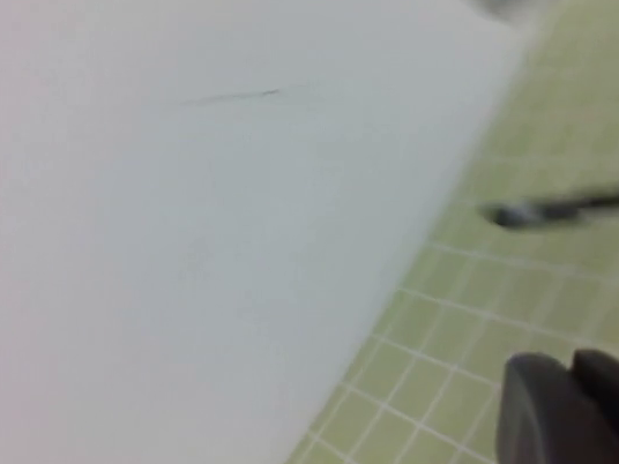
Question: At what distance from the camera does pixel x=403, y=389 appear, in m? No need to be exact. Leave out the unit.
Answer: 0.55

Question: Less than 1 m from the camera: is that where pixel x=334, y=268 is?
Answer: Yes.

